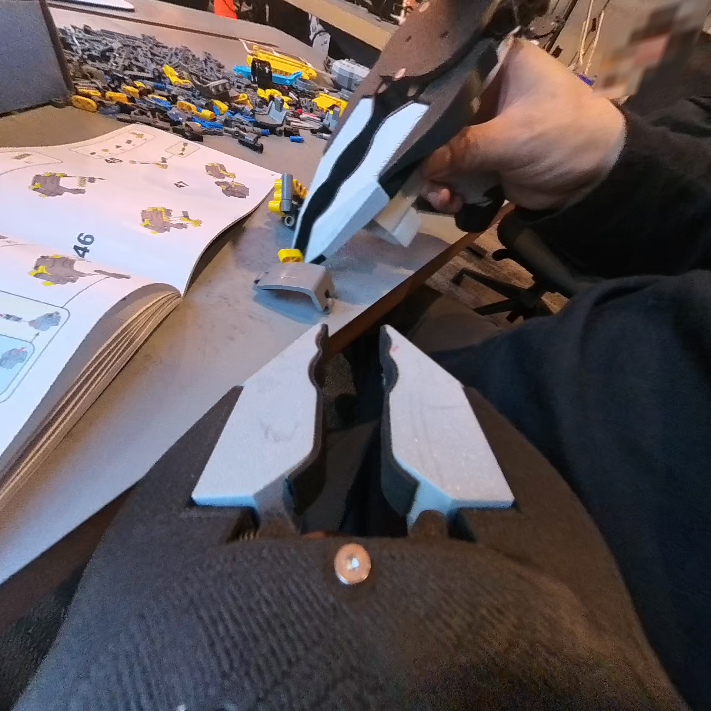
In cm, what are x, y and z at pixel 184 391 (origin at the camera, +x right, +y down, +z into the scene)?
(-7.2, 1.5, 12.6)

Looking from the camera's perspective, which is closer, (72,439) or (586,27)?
(72,439)

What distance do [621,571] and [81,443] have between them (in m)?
0.17

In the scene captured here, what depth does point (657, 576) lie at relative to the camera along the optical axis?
0.264 ft

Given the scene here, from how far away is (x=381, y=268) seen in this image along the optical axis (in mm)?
226

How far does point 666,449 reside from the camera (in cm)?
9.5

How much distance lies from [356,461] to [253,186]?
0.23 m

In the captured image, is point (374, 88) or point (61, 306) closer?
point (61, 306)

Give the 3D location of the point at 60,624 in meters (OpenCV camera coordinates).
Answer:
(-0.507, 0.462, 0.513)

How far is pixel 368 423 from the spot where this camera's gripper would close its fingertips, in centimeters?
12.2

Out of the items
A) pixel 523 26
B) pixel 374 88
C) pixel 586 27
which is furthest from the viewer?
pixel 586 27

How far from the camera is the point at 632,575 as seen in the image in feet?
0.27

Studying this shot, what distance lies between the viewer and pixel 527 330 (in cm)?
17.1

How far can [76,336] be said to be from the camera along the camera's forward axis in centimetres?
10.0

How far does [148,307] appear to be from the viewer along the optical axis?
0.13 meters

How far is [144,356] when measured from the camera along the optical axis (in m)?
0.13

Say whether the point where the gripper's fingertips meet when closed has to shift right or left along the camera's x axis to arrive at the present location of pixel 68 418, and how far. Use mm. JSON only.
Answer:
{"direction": "left", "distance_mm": 100}

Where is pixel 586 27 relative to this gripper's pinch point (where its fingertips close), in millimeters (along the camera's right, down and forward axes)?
(2656, -3746, 3273)

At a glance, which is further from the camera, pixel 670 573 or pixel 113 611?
pixel 670 573

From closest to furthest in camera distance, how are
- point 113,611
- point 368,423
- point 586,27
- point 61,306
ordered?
point 113,611 → point 61,306 → point 368,423 → point 586,27

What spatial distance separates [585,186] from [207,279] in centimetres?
23.9

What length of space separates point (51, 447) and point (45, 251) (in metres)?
0.08

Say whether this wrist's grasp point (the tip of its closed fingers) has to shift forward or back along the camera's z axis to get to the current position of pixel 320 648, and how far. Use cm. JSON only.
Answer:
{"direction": "back", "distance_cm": 11.1}

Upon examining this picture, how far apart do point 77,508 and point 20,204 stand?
0.15m

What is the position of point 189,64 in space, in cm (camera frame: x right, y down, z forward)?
(-20.2, -35.5, 36.3)

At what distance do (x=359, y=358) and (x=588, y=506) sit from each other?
342 millimetres

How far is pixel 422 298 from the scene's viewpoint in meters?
0.40
